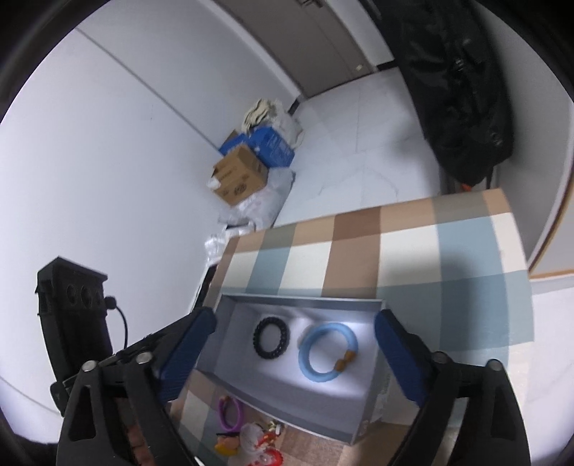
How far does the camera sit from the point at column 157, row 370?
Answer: 6.2 centimetres
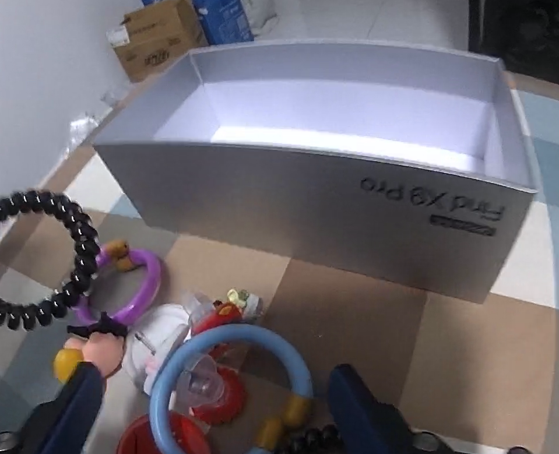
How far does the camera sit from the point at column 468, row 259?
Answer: 11.0 centimetres
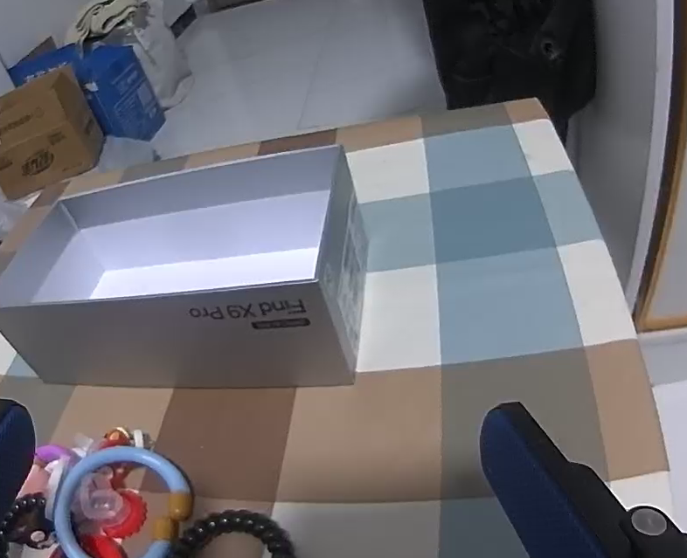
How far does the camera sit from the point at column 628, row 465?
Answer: 17.1 centimetres
